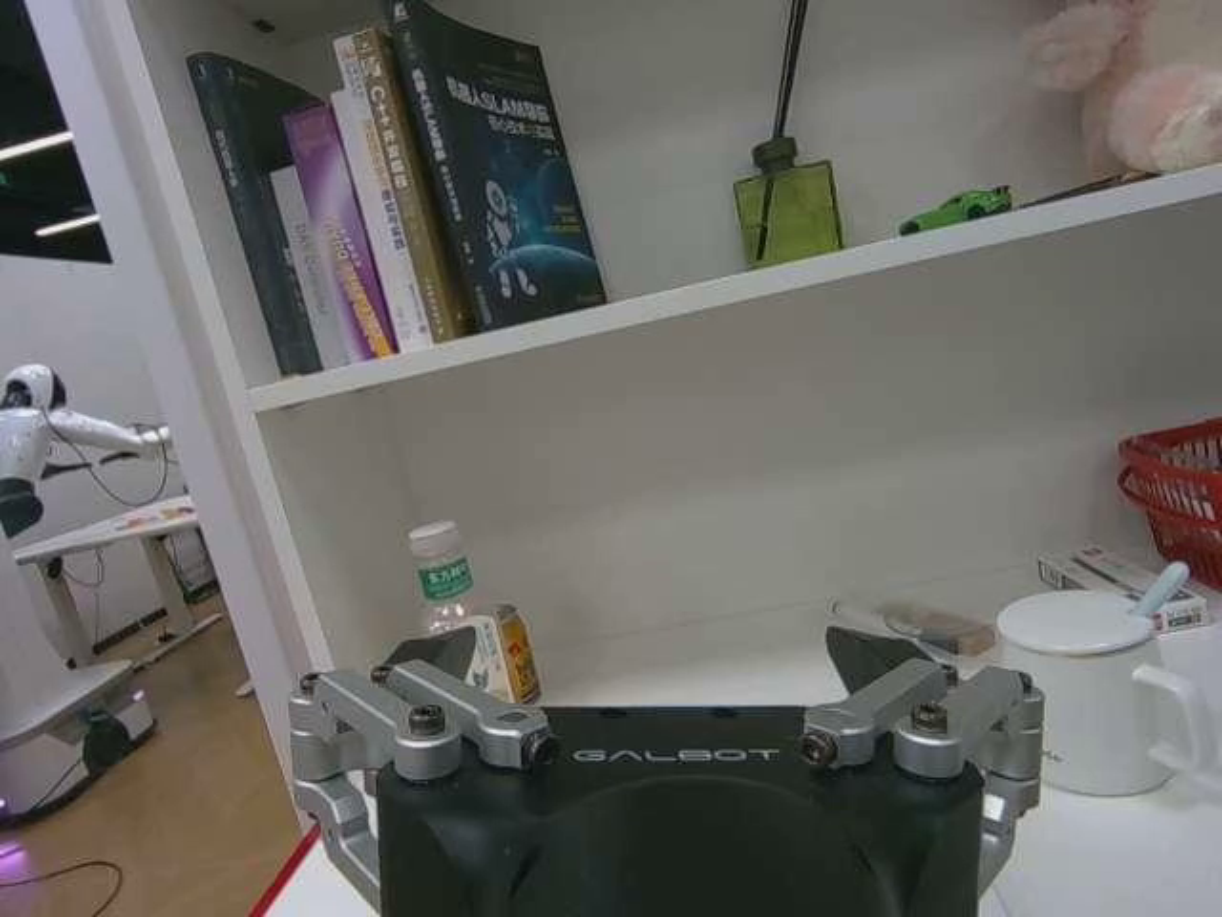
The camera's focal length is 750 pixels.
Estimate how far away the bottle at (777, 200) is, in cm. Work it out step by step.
Actual size ~ 8.7 cm
Edges: (737, 207), (835, 191)
Size in the image = sqrt((835 - 737)**2 + (207 - 191)**2) = 99 px
Distance from the camera = focal length * actual size / size in the image = 750 * 8.7 / 99 = 65.9 cm
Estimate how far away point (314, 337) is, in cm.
62.2
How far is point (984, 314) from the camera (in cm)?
71.2
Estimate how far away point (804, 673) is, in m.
0.647
